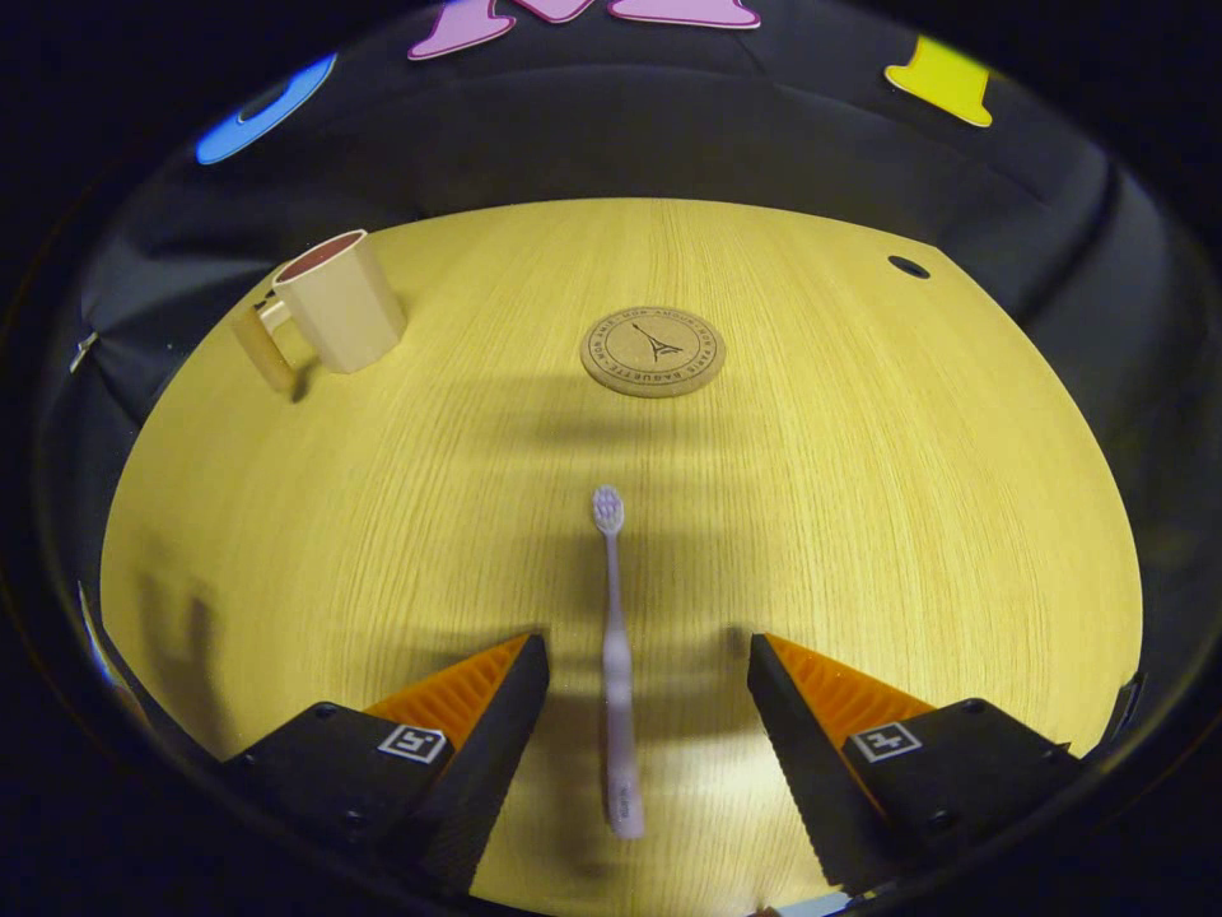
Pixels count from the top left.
Operator: What's the grasp width for the round tan coaster? Answer in cm. No need to be exact. Don't use digits.
Robot: nine centimetres
Operator: Give me the range from the camera to the cup. Answer in cm. No need to be exact. Don't use digits.
Robot: nineteen centimetres
Operator: What's the spatial distance between the round tan coaster at column 651, row 352 and the toothbrush at column 606, row 501? Answer in cm. No need to be exact. Don't use digits.
Robot: twelve centimetres
